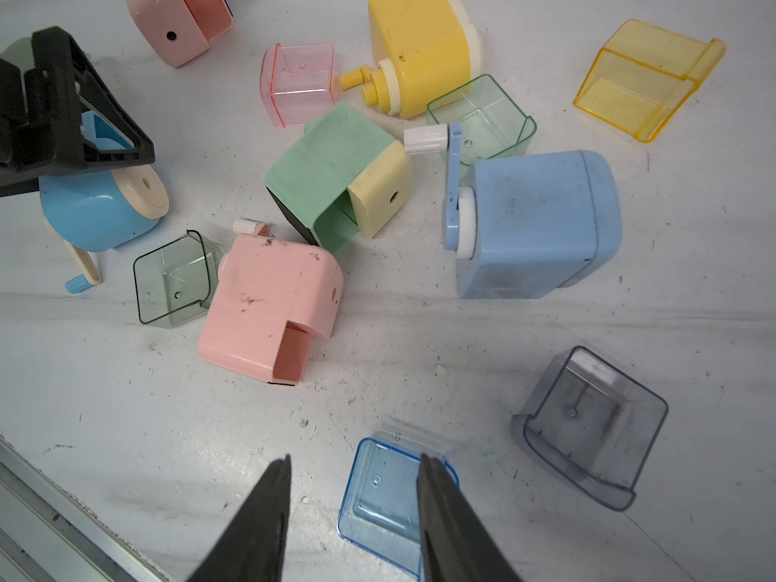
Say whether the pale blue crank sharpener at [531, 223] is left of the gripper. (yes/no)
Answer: No.
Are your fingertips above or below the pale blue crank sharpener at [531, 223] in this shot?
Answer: Below.
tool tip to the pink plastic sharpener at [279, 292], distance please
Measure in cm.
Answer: Approx. 11.1 centimeters.
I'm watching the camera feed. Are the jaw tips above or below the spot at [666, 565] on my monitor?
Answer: Above.
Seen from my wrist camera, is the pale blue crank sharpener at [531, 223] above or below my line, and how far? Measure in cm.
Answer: 4.7 centimeters up.
